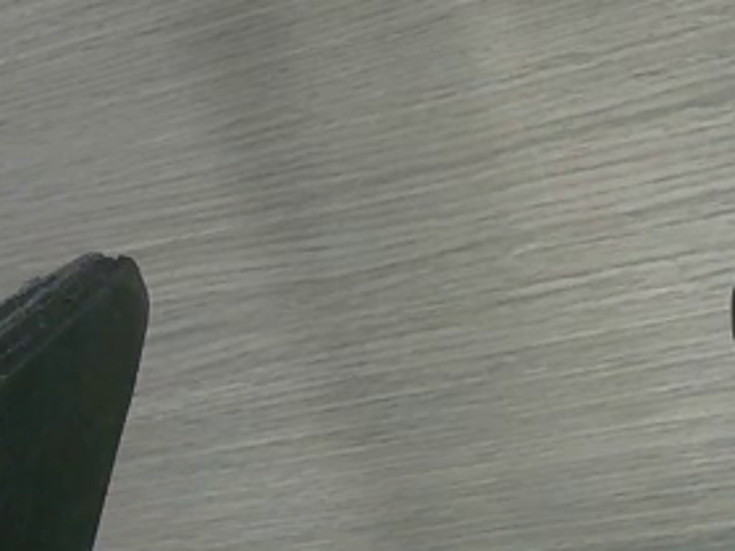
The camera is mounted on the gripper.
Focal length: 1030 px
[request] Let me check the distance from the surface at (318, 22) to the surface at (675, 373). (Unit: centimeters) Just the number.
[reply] 13.8
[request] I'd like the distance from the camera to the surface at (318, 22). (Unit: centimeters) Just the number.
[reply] 27.7
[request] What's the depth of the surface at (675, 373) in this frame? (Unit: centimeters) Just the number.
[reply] 28.6
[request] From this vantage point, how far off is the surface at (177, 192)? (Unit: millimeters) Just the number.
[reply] 313
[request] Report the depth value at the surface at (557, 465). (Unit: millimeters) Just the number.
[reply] 310
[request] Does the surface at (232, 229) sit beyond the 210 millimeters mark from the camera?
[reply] yes
